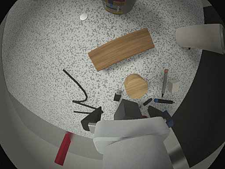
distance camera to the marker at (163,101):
19.7 centimetres
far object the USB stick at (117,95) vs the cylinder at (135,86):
The USB stick
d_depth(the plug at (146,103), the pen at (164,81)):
2.7 centimetres
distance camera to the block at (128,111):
16.3 centimetres
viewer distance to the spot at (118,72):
17.6 centimetres
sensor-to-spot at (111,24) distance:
13.3 centimetres
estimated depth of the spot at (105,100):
20.7 centimetres
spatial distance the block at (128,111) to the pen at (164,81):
12.0 centimetres
